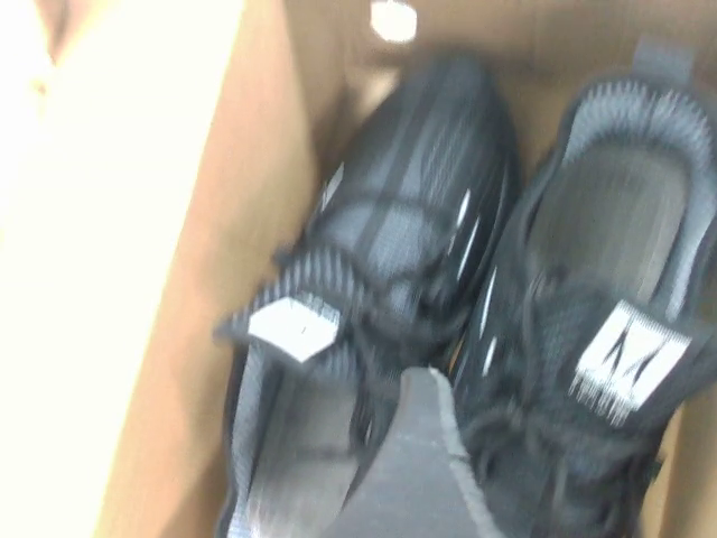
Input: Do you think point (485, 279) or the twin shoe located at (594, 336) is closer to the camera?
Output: twin shoe located at (594, 336)
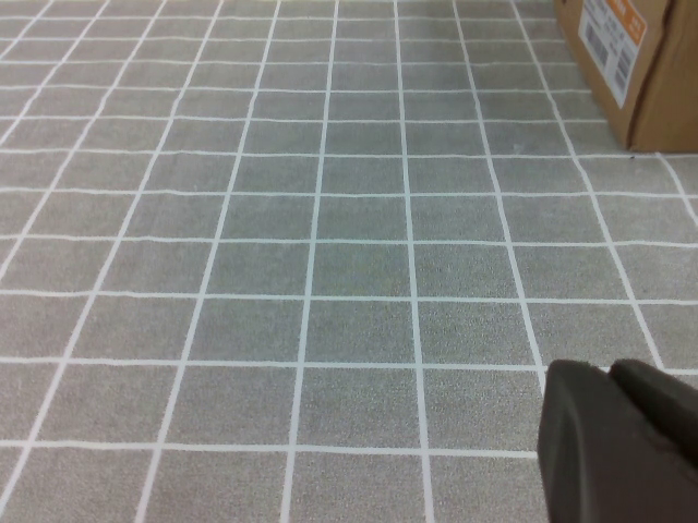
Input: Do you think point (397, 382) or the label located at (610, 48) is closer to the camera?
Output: point (397, 382)
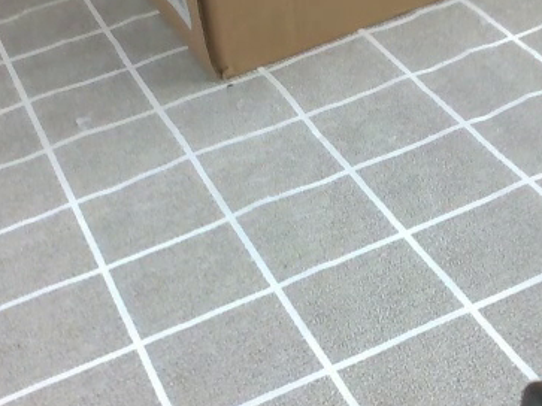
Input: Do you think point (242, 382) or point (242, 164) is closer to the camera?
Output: point (242, 382)
